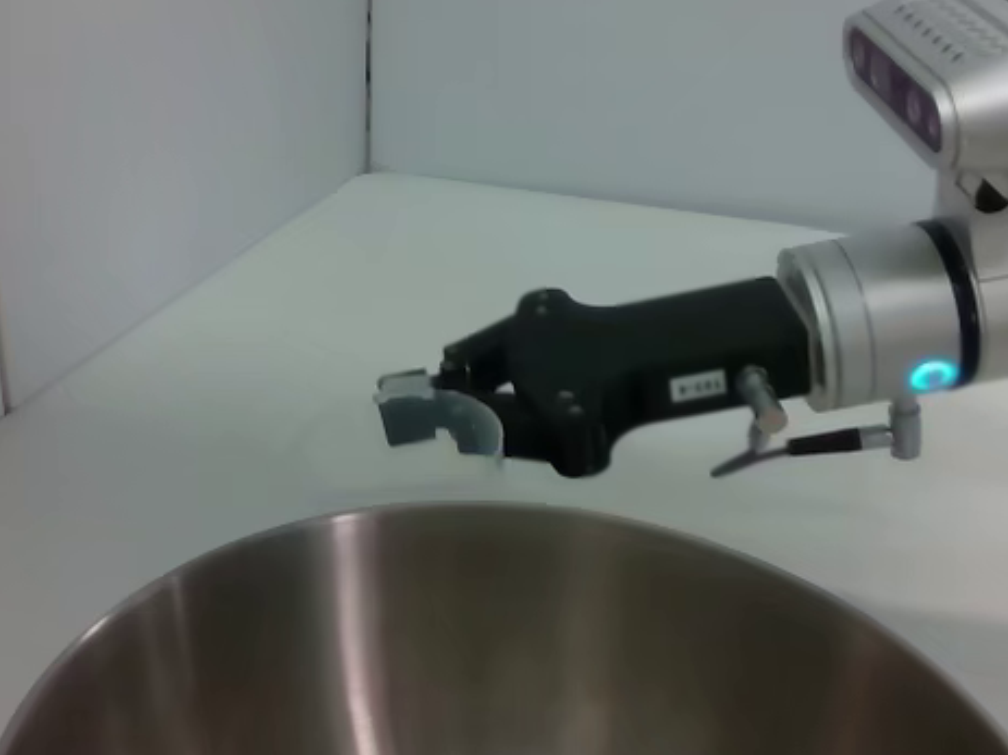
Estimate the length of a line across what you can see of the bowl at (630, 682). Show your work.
Actual size ≈ 21.7 cm
Edges: (29, 697), (963, 697)
Size in the image = 963 - 29 = 934 px
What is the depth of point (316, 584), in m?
0.375
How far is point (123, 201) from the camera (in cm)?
65.1
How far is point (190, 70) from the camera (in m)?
0.681
